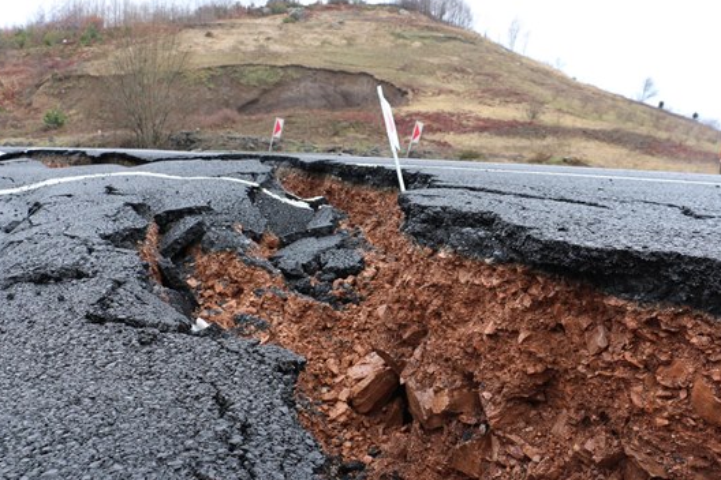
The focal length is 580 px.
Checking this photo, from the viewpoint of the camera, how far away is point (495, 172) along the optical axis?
5794 millimetres

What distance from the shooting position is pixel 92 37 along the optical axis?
35237 millimetres

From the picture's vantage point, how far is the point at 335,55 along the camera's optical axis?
32583 mm

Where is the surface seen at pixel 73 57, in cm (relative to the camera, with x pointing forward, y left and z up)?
(3315, 1651, 1048)

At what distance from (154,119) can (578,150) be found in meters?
14.8

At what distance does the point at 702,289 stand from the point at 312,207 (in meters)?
3.94

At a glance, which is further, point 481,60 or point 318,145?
point 481,60

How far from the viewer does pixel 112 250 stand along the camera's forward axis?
3620 millimetres

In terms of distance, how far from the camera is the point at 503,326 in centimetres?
241

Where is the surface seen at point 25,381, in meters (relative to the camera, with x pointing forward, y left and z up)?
(2.21, 1.27, -0.53)

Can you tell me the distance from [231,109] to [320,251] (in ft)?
77.8

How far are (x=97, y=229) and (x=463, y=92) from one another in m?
28.3

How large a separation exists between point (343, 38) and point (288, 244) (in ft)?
116

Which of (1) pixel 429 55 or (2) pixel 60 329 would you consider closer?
(2) pixel 60 329

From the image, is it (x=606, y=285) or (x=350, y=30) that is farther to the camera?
(x=350, y=30)

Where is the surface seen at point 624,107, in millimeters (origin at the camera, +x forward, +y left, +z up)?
(33598, -15614, 7868)

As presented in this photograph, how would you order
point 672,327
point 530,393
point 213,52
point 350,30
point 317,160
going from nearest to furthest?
point 672,327
point 530,393
point 317,160
point 213,52
point 350,30

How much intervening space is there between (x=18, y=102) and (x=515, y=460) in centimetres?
3376

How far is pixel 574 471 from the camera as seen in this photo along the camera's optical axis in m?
2.10

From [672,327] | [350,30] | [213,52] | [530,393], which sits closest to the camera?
[672,327]

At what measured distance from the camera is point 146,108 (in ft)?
58.9

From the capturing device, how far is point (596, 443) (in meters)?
2.05

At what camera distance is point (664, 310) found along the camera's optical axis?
1.95m
